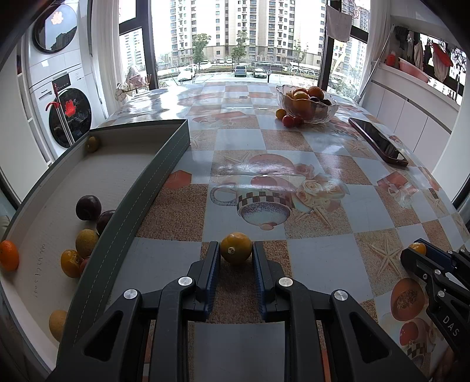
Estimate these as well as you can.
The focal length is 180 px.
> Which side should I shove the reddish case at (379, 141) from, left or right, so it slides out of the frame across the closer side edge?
left
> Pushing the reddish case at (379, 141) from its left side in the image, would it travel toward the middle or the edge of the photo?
the edge
